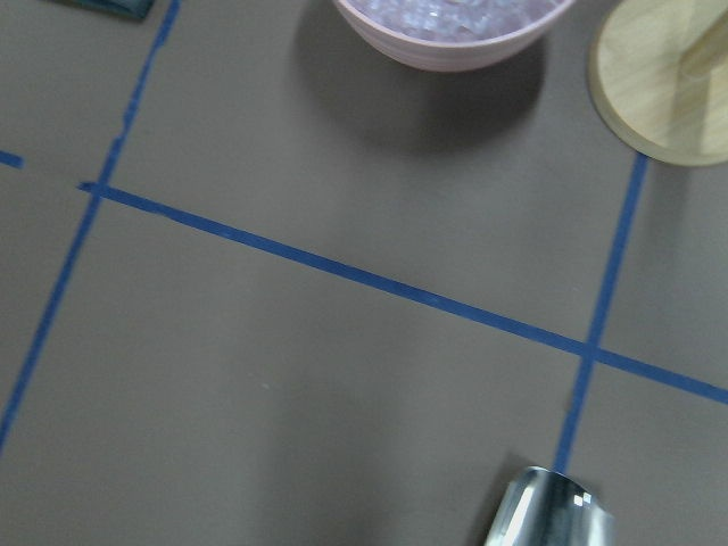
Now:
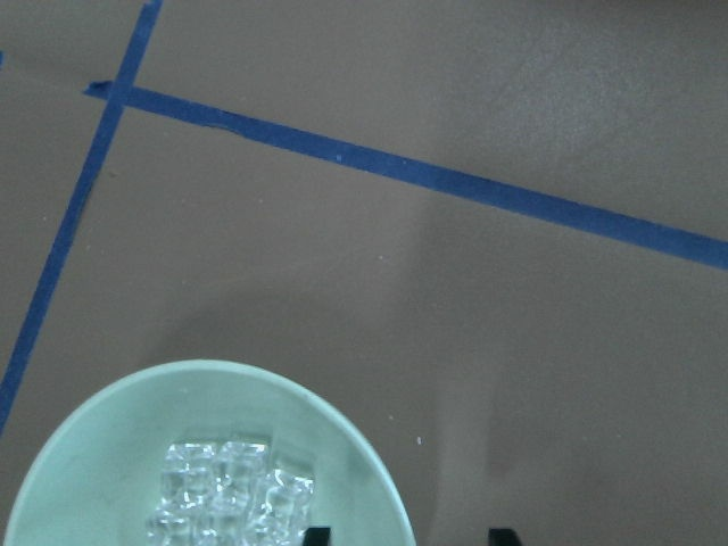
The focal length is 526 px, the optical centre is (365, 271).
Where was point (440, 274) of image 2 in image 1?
[277, 297]
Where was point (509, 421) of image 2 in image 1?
[307, 371]
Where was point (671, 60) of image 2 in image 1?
[393, 192]
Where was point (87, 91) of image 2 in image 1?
[78, 187]
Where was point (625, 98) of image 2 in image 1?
[370, 210]
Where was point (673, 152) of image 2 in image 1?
[391, 239]
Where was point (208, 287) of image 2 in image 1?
[151, 302]
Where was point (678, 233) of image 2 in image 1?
[391, 279]
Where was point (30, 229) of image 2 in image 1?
[42, 267]
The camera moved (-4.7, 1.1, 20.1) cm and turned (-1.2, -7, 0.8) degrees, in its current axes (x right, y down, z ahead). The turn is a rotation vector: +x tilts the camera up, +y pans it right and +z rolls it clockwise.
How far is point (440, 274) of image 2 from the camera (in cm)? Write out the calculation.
Same point in image 1: (277, 297)
Lens distortion: small
Corrected for the turn = (277, 297) rotated by (1.2, 7, -0.8) degrees = (342, 286)
Parallax in x = 342 − 440 = -98 px
Pixels from centre = 342 − 365 = -23 px
Depth = (focal length × move right − pixels from centre × move ahead) / parallax = (526 × (-4.7) − (-23) × 20.1) / (-98) = (-2472.2 − (-462.3)) / (-98) = -2009.9 / (-98) = 20.5 cm
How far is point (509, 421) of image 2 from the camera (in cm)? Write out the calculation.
Same point in image 1: (307, 371)
Lens distortion: small
Corrected for the turn = (307, 371) rotated by (1.2, 7, -0.8) degrees = (373, 359)
Parallax in x = 373 − 509 = -136 px
Pixels from centre = 373 − 365 = 8 px
Depth = (focal length × move right − pixels from centre × move ahead) / parallax = (526 × (-4.7) − 8 × 20.1) / (-136) = (-2472.2 − 160.8) / (-136) = -2633 / (-136) = 19.4 cm
